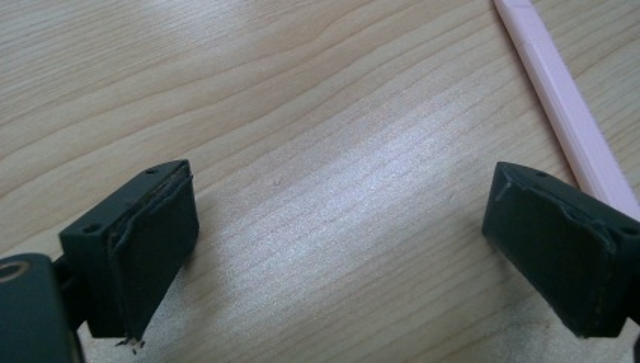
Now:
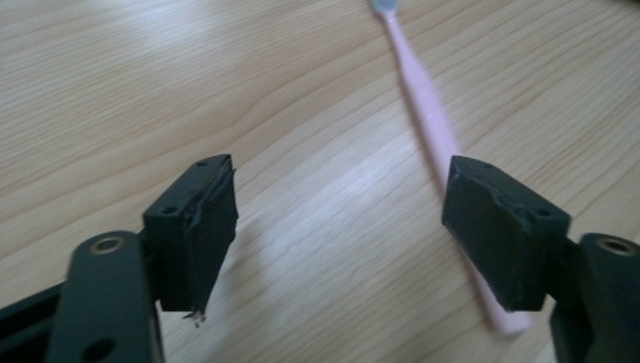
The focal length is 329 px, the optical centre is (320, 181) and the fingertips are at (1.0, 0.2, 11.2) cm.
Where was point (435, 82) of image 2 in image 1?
[538, 5]
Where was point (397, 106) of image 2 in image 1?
[489, 33]
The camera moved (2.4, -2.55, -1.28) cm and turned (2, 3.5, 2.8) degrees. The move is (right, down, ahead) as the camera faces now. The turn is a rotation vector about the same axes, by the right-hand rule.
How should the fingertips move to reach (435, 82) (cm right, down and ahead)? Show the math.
Same point in image 1: (538, 5)
Lens distortion: small
Without the rotation = (538, 5) rotated by (-2, -3.5, -2.8) degrees = (499, 16)
Disparity in y = 16 − 82 = -66 px
Pixels from centre = 16 − 181 = -165 px
Depth = (focal length × move down − pixels from centre × move ahead) ÷ disparity = (329 × (-2.55) − (-165) × (-1.28)) ÷ (-66) = (-838.95 − 211.2) ÷ (-66) = -1050.15 ÷ (-66) = 15.9 cm
Right of the camera = (x − centre x) × depth ÷ focal length = (435 − 320) × 15.9 ÷ 329 = 5.6 cm
Down from the camera = (y − centre y) × depth ÷ focal length = (82 − 181) × 15.9 ÷ 329 = -4.8 cm
Offset = (right, down, depth) − fingertips = (5.6, -4.8, 15.9) − (1.0, 0.2, 11.2) = (4.6, -5.0, 4.7) cm
If I closed now, would that point be between the fingertips? no
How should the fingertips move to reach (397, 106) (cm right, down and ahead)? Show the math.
Same point in image 1: (489, 33)
Lens distortion: small
Without the rotation = (489, 33) rotated by (-2, -3.5, -2.8) degrees = (455, 43)
Disparity in y = 43 − 106 = -63 px
Pixels from centre = 43 − 181 = -138 px
Depth = (focal length × move down − pixels from centre × move ahead) ÷ disparity = (329 × (-2.55) − (-138) × (-1.28)) ÷ (-63) = (-838.95 − 176.64) ÷ (-63) = -1015.59 ÷ (-63) = 16.1 cm
Right of the camera = (x − centre x) × depth ÷ focal length = (397 − 320) × 16.1 ÷ 329 = 3.8 cm
Down from the camera = (y − centre y) × depth ÷ focal length = (106 − 181) × 16.1 ÷ 329 = -3.7 cm
Offset = (right, down, depth) − fingertips = (3.8, -3.7, 16.1) − (1.0, 0.2, 11.2) = (2.8, -3.9, 4.9) cm
If I closed now, would that point be between the fingertips? no
